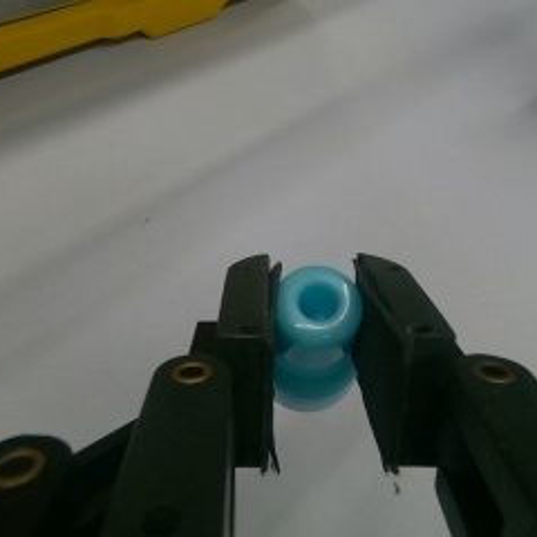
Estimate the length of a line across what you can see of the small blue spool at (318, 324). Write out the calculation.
Physical size ≈ 2.8 cm
Edges: (318, 267), (318, 408)
Size in pixels = 408 − 267 = 141 px
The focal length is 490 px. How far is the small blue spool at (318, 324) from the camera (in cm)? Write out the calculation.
Distance from the camera = focal length × physical size / size in pixels = 490 × 2.8 / 141 = 9.7 cm
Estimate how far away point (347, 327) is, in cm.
9.2
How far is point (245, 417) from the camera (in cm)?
7.7
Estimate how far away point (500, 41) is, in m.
0.348
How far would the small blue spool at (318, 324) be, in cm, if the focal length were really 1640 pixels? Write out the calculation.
Distance from the camera = focal length × physical size / size in pixels = 1640 × 2.8 / 141 = 32.6 cm
